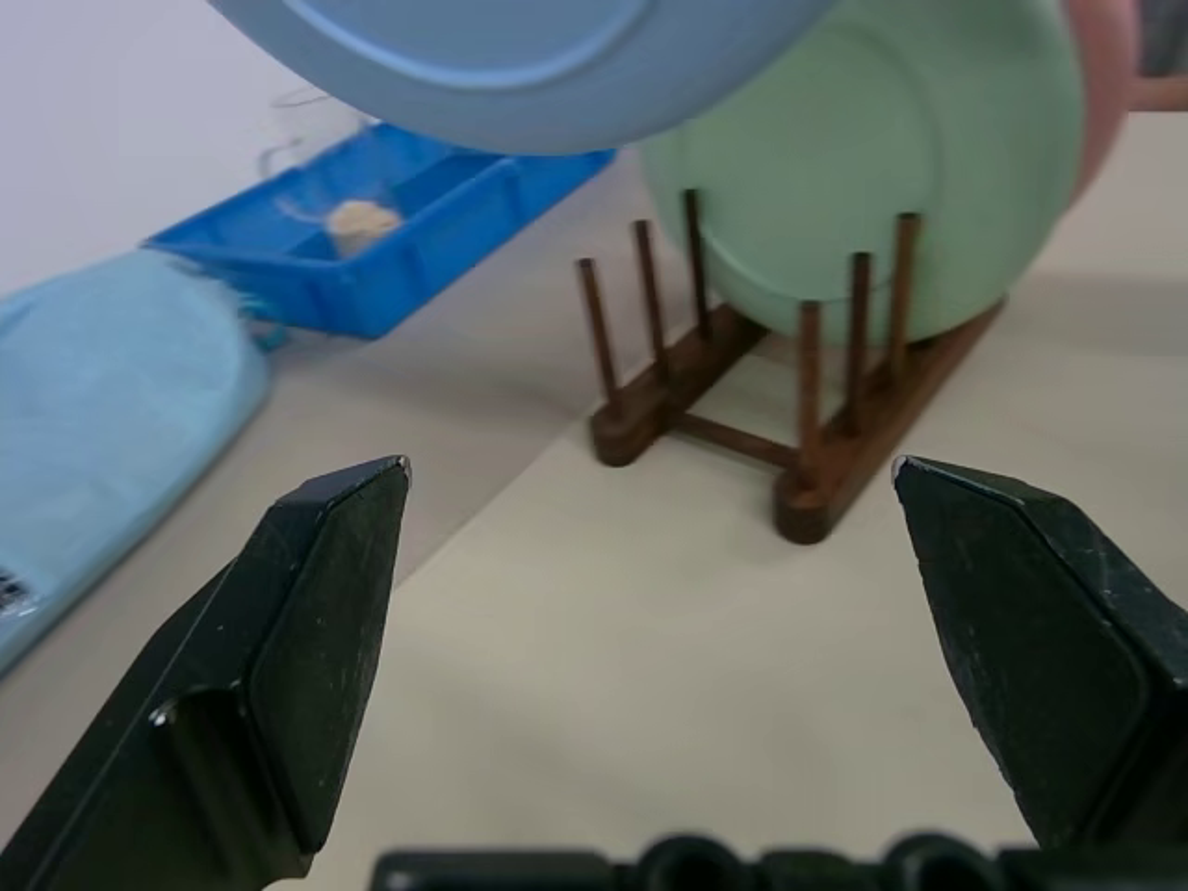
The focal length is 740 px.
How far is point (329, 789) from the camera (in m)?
0.073
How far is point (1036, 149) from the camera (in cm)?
23.7
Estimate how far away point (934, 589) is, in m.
0.092
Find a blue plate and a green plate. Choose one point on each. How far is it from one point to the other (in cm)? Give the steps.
Blue plate: pixel (496, 75), depth ≈ 18.3 cm
Green plate: pixel (938, 110), depth ≈ 24.5 cm
Gap in the image plane ≈ 14.3 cm
Depth gap = 24.5 − 18.3 = 6.2 cm
Distance = √(gap in the image plane² + depth gap²) = √(14.3² + 6.2²) = 15.6 cm
